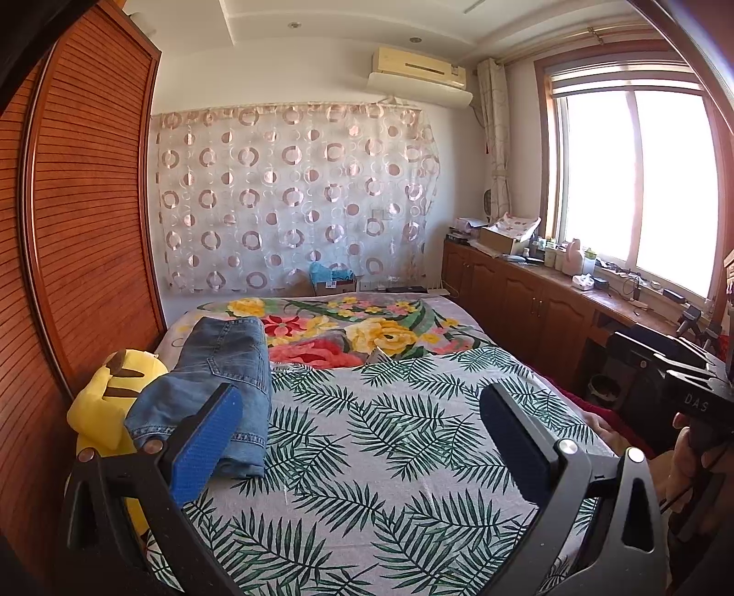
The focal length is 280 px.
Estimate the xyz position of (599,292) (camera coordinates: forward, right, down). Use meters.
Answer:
(1.072, 1.235, -0.074)

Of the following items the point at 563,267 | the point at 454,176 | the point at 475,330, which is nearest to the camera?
the point at 475,330

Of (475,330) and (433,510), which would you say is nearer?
(433,510)

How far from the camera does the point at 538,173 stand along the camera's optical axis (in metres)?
1.503

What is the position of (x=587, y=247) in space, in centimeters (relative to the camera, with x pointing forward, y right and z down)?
(126.4, 136.2, -35.4)

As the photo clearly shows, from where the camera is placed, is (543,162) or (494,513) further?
(543,162)

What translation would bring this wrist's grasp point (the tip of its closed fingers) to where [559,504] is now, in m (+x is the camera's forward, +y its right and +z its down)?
(-0.089, 0.048, 0.012)

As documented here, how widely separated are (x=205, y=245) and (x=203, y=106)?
1.029 m

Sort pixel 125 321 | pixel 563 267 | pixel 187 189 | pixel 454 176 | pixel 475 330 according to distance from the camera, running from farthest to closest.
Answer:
1. pixel 454 176
2. pixel 187 189
3. pixel 563 267
4. pixel 475 330
5. pixel 125 321

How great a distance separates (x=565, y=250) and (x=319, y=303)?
4.796 ft

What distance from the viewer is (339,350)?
1.009m

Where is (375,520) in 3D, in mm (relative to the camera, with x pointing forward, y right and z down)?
(240, 17, 228)

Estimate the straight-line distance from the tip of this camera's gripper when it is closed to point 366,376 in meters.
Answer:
0.368

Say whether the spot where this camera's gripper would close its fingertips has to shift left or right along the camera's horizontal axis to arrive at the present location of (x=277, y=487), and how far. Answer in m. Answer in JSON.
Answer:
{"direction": "left", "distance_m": 0.096}

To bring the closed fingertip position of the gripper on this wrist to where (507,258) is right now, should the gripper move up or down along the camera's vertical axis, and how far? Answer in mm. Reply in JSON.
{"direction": "up", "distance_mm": 338}

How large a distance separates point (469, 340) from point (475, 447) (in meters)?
0.833

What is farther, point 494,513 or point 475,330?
point 475,330

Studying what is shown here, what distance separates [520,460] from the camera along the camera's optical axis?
7.1 centimetres

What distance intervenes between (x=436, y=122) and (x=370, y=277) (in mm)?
1350

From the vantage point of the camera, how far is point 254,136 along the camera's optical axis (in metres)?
1.561

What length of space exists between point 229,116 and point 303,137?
0.554 m

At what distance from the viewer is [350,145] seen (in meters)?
1.747

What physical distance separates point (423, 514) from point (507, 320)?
5.215 ft

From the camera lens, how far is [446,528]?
224 millimetres

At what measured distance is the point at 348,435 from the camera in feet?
1.180

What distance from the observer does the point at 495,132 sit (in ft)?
5.327

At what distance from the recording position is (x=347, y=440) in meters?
0.352
